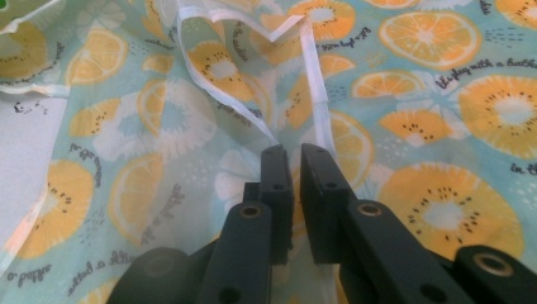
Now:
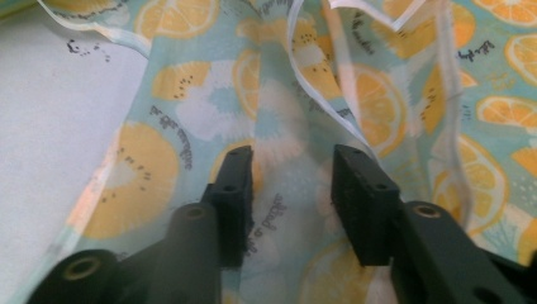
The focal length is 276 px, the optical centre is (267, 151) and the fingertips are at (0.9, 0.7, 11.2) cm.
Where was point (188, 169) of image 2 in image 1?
[97, 187]
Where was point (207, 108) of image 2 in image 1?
[116, 135]
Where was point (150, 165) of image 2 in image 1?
[70, 191]
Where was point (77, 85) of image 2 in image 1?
[20, 138]
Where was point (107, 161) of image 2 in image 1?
[41, 196]
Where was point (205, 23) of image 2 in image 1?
[116, 65]
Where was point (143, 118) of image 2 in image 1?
[64, 155]
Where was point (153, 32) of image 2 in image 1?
[71, 82]
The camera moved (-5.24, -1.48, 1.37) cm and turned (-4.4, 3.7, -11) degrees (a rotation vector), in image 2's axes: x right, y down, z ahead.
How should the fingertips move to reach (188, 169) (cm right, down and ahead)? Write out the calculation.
Match in image 1: (97, 187)
Lens distortion: small
Corrected for the turn = (97, 187) rotated by (4.4, -3.7, 11) degrees = (70, 131)
Parallax in x = 70 − 188 = -118 px
Pixels from centre = 70 − 267 = -197 px
Depth = (focal length × move right − pixels from centre × move ahead) / parallax = (276 × (-5.24) − (-197) × 1.37) / (-118) = (-1446.24 − (-269.89)) / (-118) = -1176.35 / (-118) = 10.0 cm
Right of the camera = (x − centre x) × depth / focal length = (188 − 267) × 10.0 / 276 = -2.9 cm
Down from the camera = (y − centre y) × depth / focal length = (169 − 151) × 10.0 / 276 = 0.7 cm
Offset = (right, down, depth) − fingertips = (-2.9, 0.7, 10.0) − (0.9, 0.7, 11.2) = (-3.8, 0.0, -1.2) cm
Between the fingers? maybe
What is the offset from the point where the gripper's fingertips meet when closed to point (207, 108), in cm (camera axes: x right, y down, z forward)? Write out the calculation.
Match in image 1: (116, 135)
Lens distortion: small
Corrected for the turn = (116, 135) rotated by (4.4, -3.7, 11) degrees = (98, 81)
Parallax in x = 98 − 207 = -109 px
Pixels from centre = 98 − 267 = -169 px
Depth = (focal length × move right − pixels from centre × move ahead) / parallax = (276 × (-5.24) − (-169) × 1.37) / (-109) = (-1446.24 − (-231.53)) / (-109) = -1214.71 / (-109) = 11.1 cm
Right of the camera = (x − centre x) × depth / focal length = (207 − 267) × 11.1 / 276 = -2.4 cm
Down from the camera = (y − centre y) × depth / focal length = (108 − 151) × 11.1 / 276 = -1.7 cm
Offset = (right, down, depth) − fingertips = (-2.4, -1.7, 11.1) − (0.9, 0.7, 11.2) = (-3.3, -2.4, -0.1) cm
Between the fingers? no
